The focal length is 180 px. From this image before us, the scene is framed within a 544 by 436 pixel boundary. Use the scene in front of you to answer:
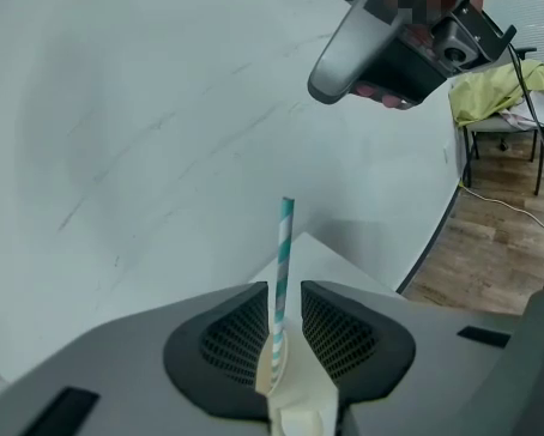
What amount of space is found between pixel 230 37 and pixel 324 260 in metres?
0.462

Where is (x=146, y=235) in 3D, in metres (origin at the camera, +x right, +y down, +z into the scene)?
(-0.247, 0.039, 0.323)

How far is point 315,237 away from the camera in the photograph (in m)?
0.464

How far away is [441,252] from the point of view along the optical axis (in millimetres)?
714

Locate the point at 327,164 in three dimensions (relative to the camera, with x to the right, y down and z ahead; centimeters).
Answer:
(13.8, -13.1, 41.9)

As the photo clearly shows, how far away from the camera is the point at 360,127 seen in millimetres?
425

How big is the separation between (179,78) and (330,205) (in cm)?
44.3

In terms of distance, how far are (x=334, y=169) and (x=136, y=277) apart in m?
0.524

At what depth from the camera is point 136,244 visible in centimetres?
31.9

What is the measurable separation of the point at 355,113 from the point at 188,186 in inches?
17.79

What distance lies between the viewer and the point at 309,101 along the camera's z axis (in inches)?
14.13

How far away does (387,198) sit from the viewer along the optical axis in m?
0.534

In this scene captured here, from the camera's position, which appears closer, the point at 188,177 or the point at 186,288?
the point at 188,177

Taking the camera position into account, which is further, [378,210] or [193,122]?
[378,210]

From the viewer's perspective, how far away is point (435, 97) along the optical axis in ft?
1.749

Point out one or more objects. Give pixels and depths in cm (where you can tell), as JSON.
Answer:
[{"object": "teal-and-white striped straw", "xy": [283, 237]}, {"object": "white table", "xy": [140, 106], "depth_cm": 25.3}]

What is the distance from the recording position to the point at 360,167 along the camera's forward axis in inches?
18.05
